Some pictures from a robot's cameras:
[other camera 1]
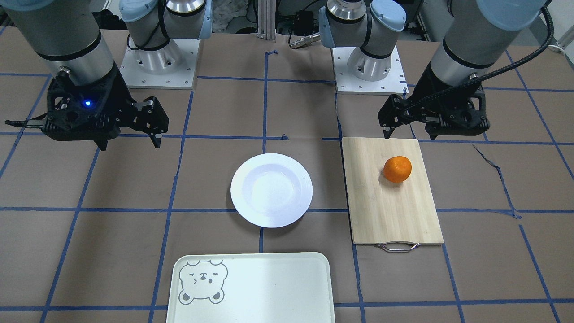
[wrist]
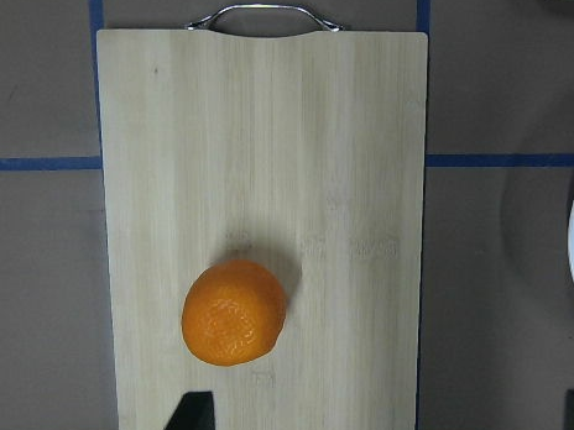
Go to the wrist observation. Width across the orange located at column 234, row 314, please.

72 mm.

